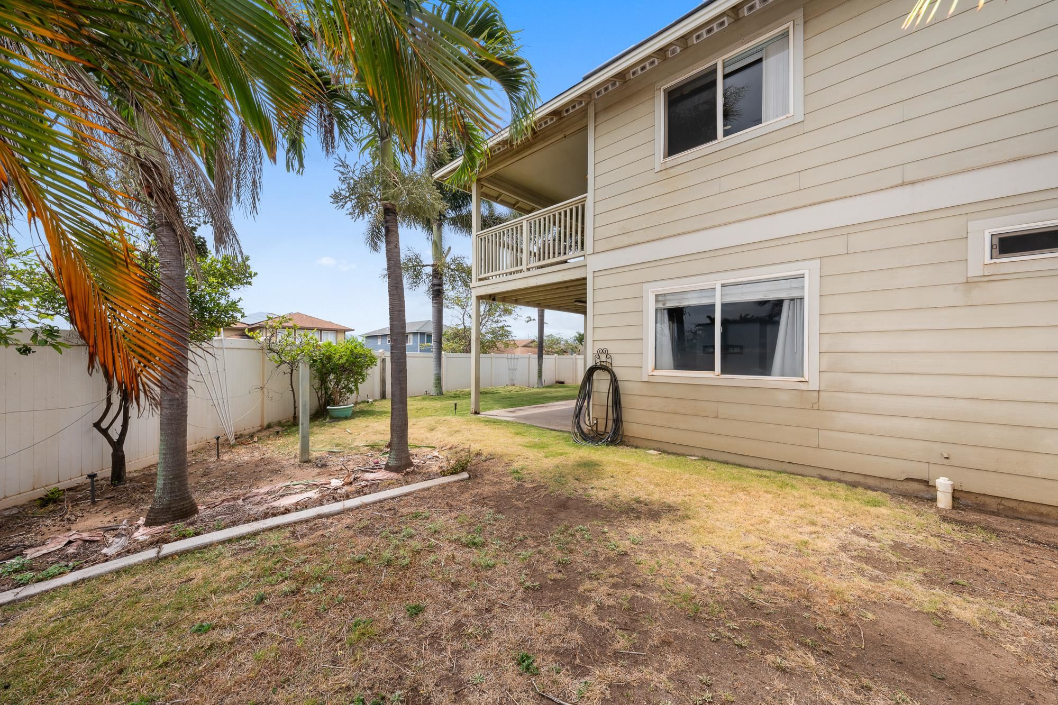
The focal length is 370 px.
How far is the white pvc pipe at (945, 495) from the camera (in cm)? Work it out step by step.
Edge pixels: (944, 477), (944, 508)
Real span ≈ 26.6 cm
Span in the image = 508 - 477 = 31 px
Distance = focal length × real span / span in the image = 370 × 26.6 / 31 = 317.5 cm
